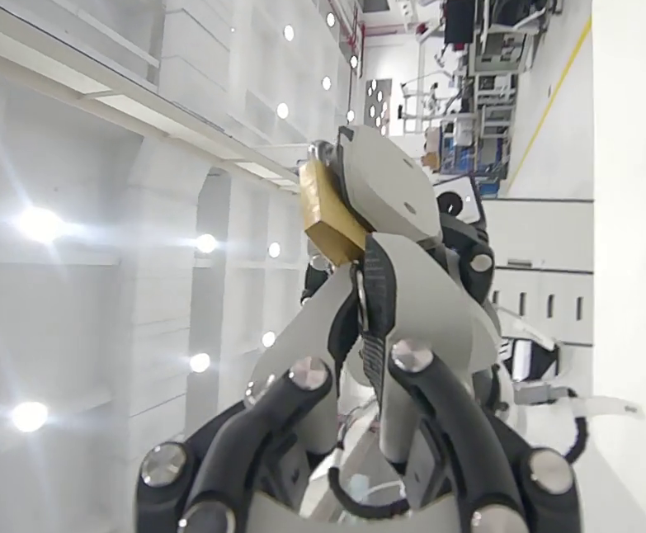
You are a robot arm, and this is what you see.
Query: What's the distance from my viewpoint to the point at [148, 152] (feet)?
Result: 12.0
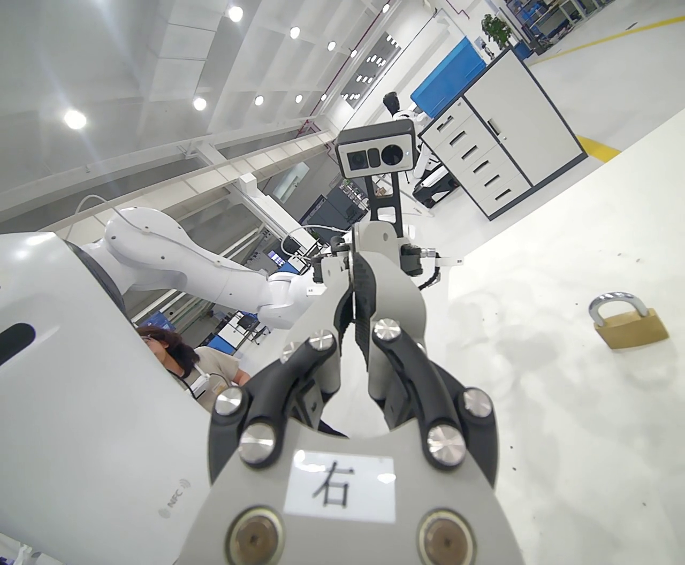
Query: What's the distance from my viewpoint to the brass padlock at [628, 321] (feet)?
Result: 0.7
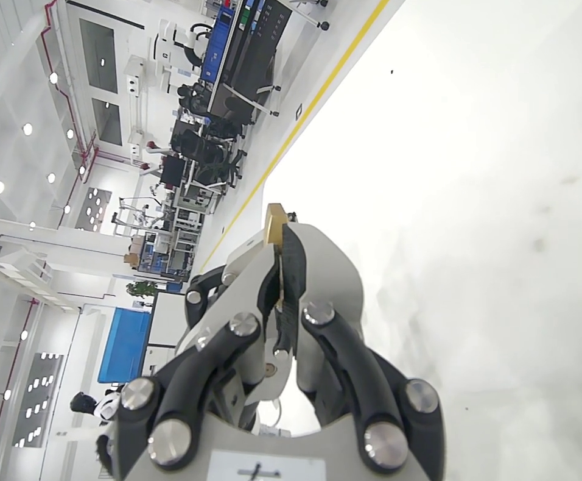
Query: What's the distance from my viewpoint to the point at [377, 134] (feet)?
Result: 1.2
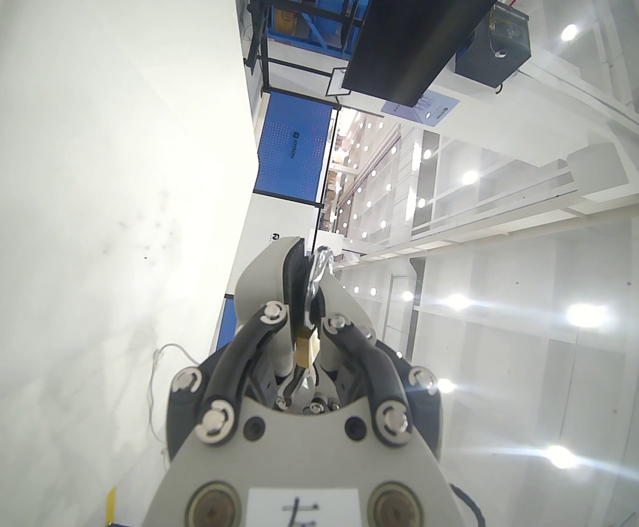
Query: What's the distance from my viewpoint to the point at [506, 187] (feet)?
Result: 20.1
